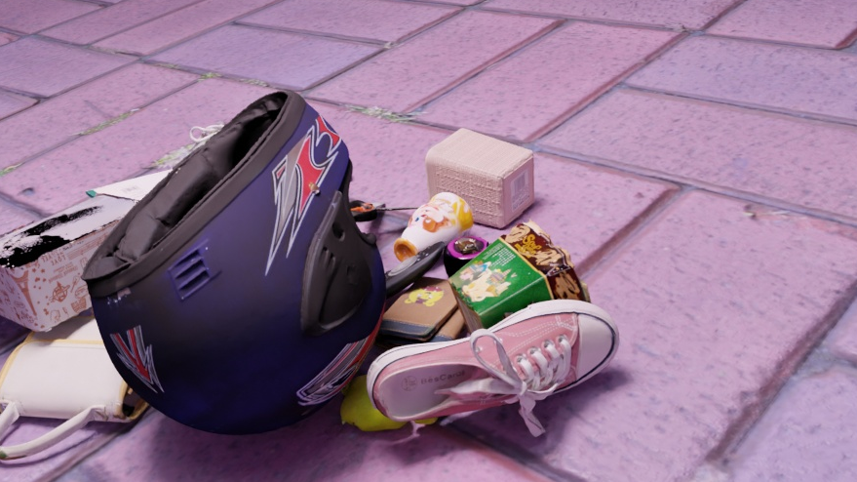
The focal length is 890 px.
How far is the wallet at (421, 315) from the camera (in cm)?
94.6
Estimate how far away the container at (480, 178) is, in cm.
112.6
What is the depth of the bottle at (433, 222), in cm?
105.7
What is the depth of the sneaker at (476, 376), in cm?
78.1
